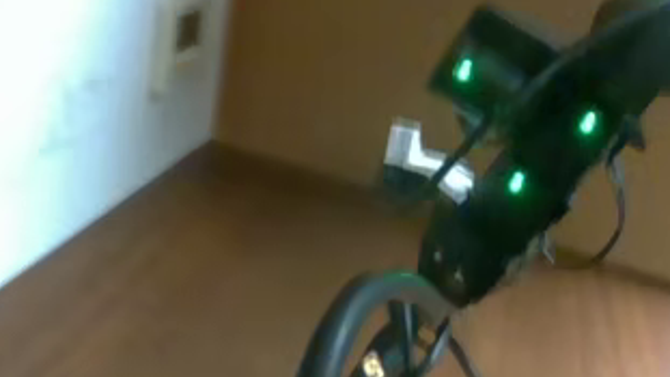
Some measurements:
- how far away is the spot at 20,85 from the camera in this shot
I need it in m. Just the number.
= 0.663
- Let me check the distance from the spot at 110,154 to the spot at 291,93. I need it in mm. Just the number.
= 357
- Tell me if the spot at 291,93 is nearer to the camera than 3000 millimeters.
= yes
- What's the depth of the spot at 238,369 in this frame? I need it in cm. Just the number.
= 68.8
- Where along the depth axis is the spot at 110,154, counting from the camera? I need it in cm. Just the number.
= 87.4
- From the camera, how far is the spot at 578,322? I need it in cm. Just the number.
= 90.6
